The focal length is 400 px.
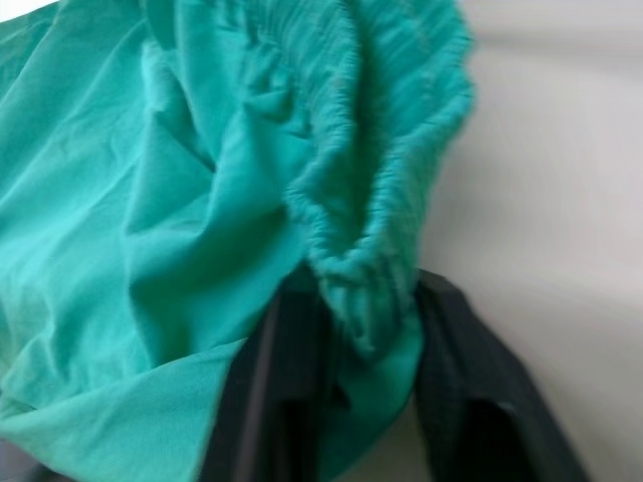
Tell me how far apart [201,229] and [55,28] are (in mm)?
176

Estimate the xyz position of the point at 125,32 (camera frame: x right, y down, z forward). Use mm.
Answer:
(-93, -101, 187)

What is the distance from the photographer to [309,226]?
0.239ft

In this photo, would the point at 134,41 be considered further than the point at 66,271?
Yes

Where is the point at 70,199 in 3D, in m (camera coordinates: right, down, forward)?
(-0.097, -0.017, 0.153)

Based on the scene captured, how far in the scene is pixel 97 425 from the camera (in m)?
0.09

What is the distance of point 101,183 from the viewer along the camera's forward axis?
0.15 meters

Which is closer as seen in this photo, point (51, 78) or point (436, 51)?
point (436, 51)

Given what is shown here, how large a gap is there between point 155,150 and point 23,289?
0.07m

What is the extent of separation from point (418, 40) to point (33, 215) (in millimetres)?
158

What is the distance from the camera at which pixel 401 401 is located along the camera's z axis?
74 millimetres

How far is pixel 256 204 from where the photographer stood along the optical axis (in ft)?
0.31

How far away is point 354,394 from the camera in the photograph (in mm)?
74

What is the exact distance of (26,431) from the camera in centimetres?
10.1

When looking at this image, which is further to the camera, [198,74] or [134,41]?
[134,41]

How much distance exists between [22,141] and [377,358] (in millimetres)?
196

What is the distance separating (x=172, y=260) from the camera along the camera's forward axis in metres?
0.10

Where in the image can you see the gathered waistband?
(386,181)
